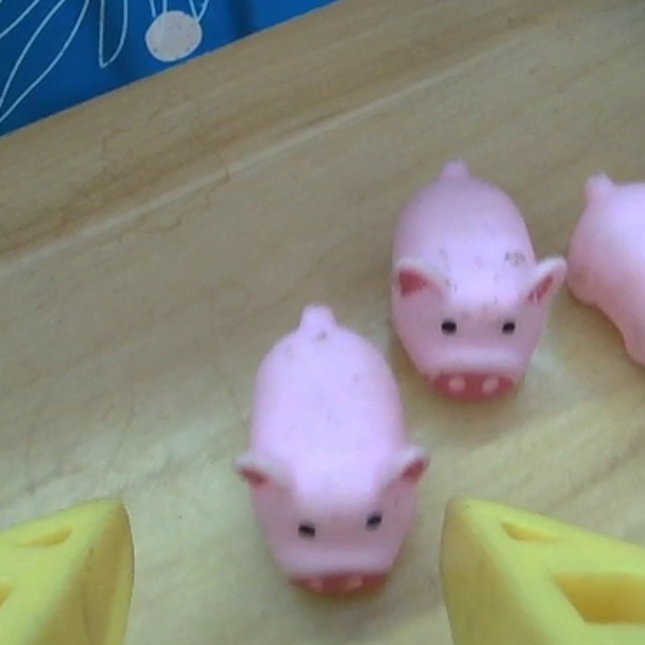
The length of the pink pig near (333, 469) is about 4.7 centimeters.
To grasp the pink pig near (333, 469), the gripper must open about 2.9 centimeters.
